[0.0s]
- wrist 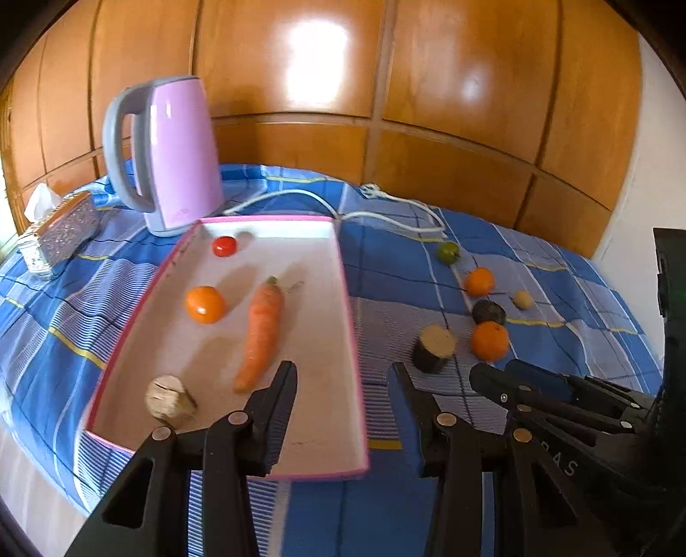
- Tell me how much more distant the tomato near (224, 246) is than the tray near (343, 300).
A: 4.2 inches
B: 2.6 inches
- B
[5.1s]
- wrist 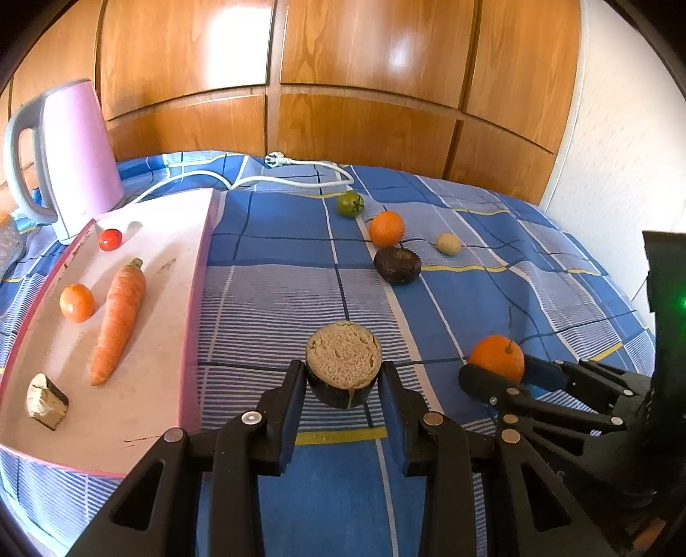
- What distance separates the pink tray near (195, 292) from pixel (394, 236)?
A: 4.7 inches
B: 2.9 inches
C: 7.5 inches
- C
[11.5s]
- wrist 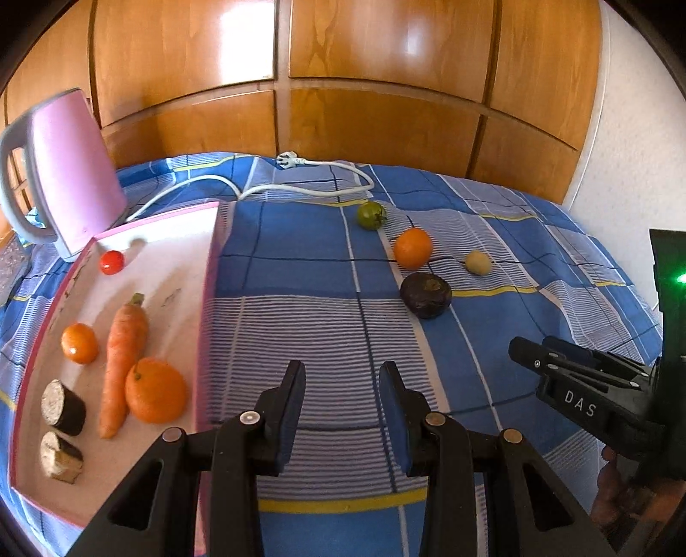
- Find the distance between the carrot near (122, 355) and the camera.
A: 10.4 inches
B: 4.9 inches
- B
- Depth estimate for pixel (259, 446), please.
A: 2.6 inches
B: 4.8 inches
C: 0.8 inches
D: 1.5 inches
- A
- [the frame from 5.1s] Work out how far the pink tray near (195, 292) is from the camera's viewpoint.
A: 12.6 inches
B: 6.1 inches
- B
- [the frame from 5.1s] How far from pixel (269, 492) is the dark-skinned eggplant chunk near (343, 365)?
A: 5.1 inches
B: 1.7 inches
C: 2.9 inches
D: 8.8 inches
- C
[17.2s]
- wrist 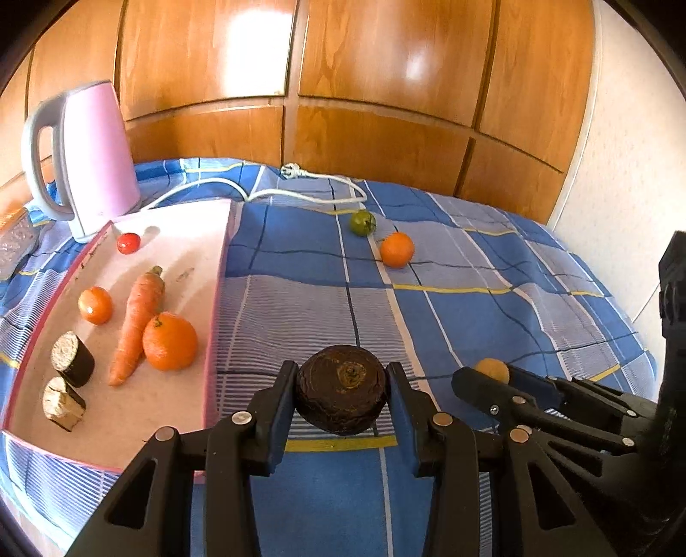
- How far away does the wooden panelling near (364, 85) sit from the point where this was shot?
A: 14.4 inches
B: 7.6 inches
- A
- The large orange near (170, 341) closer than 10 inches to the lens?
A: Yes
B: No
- A
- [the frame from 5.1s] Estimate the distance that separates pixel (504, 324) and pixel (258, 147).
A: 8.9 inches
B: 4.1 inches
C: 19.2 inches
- C
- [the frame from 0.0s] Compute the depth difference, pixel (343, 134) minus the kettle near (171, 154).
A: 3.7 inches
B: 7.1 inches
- B
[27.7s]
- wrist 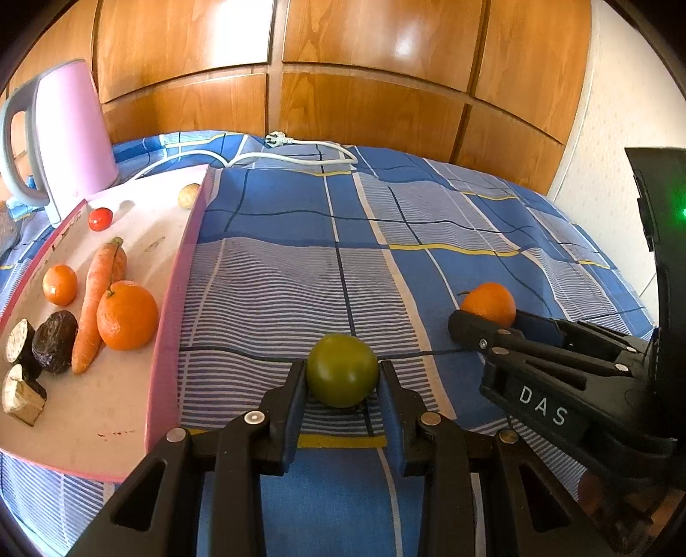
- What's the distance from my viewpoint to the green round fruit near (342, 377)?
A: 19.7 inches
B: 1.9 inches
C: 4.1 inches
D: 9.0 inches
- C
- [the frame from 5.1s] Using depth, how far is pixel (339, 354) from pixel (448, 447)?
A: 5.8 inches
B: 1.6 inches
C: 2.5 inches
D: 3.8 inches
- C
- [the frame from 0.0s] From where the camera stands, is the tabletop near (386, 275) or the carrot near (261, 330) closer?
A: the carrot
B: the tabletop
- A
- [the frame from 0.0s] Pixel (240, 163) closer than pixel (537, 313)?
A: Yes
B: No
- B
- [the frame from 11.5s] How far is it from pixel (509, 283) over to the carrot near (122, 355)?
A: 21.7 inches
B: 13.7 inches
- B
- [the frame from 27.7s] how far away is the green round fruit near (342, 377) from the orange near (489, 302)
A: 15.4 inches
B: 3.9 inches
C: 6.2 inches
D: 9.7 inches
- B
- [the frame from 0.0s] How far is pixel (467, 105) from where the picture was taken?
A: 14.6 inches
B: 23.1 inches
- A
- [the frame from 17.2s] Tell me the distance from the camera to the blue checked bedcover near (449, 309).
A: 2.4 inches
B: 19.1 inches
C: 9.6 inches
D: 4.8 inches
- C
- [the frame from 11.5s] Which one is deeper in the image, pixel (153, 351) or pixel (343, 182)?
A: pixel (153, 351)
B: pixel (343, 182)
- B
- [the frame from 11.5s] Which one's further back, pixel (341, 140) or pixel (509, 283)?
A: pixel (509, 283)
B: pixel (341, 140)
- B
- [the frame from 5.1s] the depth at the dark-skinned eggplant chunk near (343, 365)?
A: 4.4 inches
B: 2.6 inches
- A
